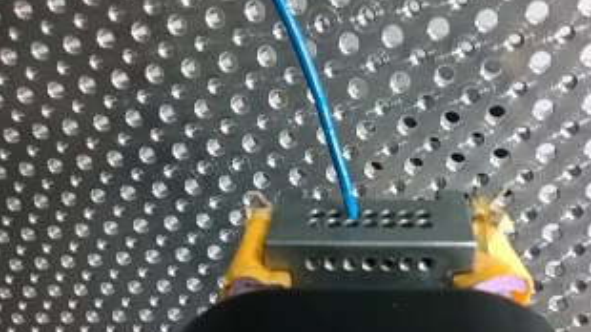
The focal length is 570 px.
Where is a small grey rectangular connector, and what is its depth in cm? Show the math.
Position in the image: (395, 249)
Edges: (265, 246), (473, 239)
Apparent span = sqrt((473 - 265)**2 + (246 - 239)**2) = 208 px
Actual span ~ 4.3 cm
Depth = focal length * actual span / apparent span = 570 * 4.3 / 208 = 11.8 cm
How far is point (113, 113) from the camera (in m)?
0.297
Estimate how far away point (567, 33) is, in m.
0.235
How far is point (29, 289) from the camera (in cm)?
37.4
